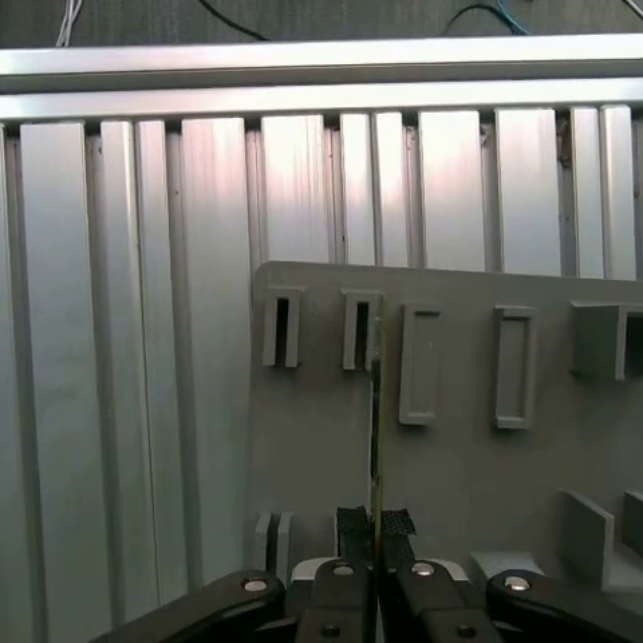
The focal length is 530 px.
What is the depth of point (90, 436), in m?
0.26
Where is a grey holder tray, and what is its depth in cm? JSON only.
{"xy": [520, 401], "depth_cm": 25.5}
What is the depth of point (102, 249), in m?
0.27
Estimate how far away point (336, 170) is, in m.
0.27
